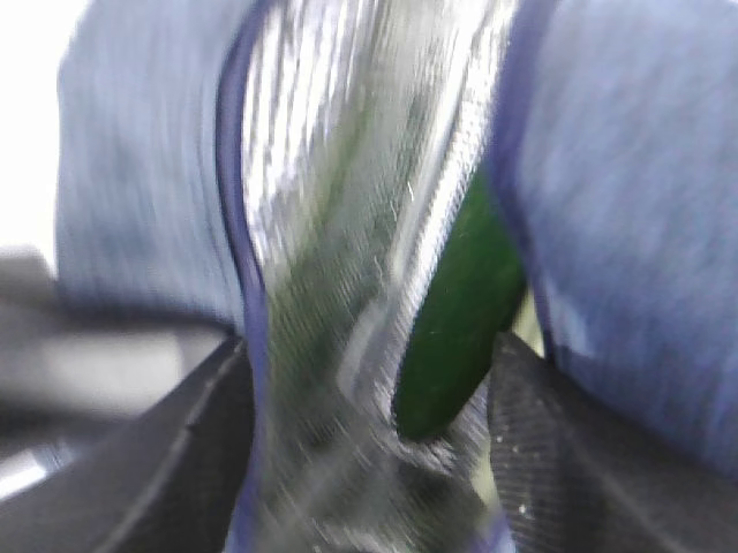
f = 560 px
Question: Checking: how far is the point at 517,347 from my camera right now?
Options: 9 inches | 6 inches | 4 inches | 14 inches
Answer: 4 inches

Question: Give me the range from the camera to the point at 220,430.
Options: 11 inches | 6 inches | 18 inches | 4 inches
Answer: 4 inches

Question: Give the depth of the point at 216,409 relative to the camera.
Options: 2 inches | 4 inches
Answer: 4 inches

